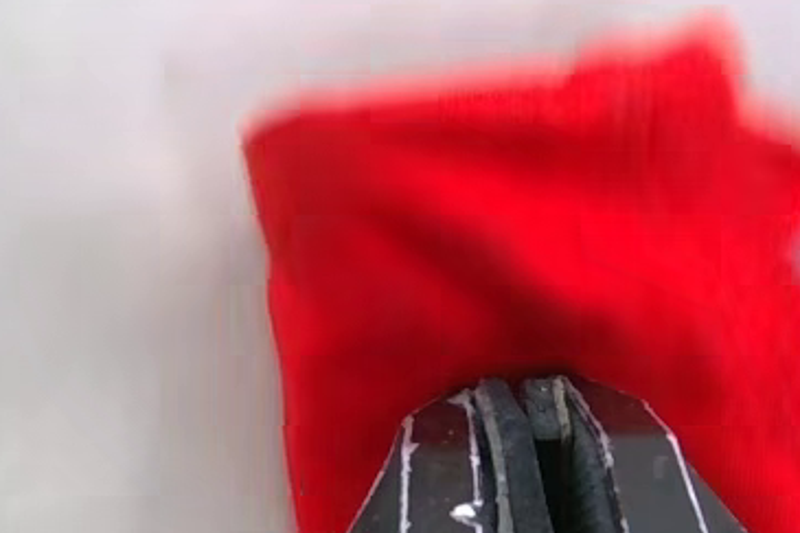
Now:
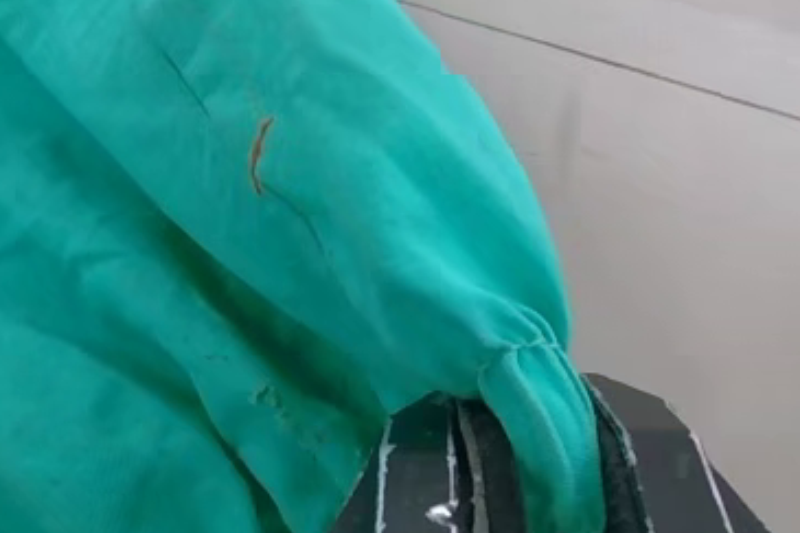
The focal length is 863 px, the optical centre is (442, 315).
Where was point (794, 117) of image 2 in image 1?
out of view
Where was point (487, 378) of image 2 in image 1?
moved
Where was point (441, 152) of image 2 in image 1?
moved
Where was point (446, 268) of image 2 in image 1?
moved
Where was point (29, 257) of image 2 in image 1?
out of view
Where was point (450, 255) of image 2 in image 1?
moved
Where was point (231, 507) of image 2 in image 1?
out of view
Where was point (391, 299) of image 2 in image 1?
moved
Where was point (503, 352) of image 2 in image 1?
moved
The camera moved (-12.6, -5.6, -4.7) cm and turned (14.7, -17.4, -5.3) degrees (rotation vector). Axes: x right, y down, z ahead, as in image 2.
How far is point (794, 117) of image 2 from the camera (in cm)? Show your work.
In image 1: out of view, so can't triangulate
Depth ≈ 20.8 cm
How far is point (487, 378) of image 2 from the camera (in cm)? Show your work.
In image 1: it moved, so can't triangulate
Depth ≈ 7.8 cm
